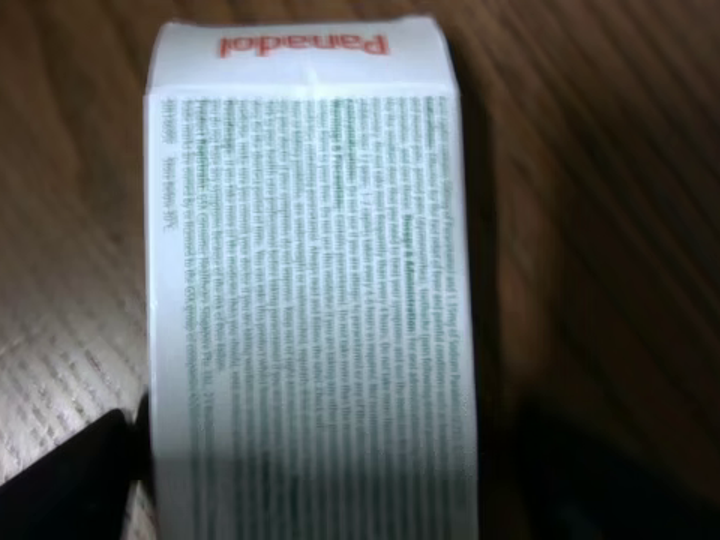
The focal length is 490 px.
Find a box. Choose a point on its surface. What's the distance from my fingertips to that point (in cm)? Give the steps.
Where the fingertips would meet: at (311, 446), depth ≈ 9.5 cm
Box: at (314, 402), depth ≈ 7.7 cm
Forward = object depth - fingertip depth = 7.7 - 9.5 = -1.8 cm
Right of the fingertips ≈ 0.1 cm
Down from the fingertips ≈ -1.3 cm
Distance = √(forward² + right² + down²) = √((-1.8)² + 0.1² + (-1.3)²) = 2.2 cm
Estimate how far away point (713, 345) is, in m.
0.102
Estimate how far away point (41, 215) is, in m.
0.105
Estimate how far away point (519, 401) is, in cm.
10.1
